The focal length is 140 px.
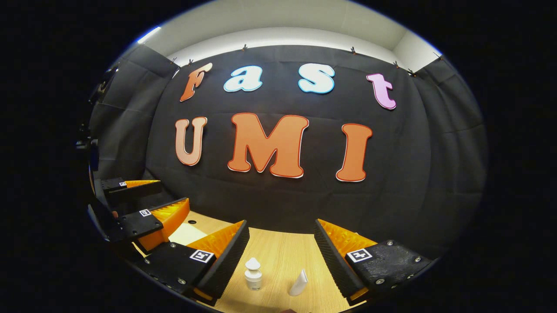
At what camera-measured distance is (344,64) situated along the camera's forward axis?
55.8 cm

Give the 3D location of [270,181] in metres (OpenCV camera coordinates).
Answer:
(-0.046, 0.106, 0.625)

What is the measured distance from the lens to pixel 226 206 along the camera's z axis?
0.68 metres

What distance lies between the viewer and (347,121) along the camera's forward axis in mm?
573

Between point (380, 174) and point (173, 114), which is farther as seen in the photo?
point (173, 114)

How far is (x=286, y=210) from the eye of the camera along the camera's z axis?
2.107ft

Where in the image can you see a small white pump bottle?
(253, 274)

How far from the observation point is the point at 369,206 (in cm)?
58.6

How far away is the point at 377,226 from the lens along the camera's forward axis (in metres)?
0.58

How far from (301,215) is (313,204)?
8.9cm

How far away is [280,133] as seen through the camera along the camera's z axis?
59.7cm

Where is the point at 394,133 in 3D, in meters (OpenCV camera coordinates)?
(0.607, -0.167, 0.547)

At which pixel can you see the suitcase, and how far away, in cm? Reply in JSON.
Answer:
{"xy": [186, 234], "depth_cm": 48.9}

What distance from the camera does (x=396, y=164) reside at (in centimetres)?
54.9

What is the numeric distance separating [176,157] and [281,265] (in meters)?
0.83

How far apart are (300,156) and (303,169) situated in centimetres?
6.7

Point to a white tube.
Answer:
(299, 283)

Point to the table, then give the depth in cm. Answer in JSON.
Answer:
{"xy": [283, 254], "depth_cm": 48.1}

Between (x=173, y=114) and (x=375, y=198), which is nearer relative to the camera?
(x=375, y=198)

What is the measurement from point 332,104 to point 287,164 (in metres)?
0.38

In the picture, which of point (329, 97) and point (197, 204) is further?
point (197, 204)
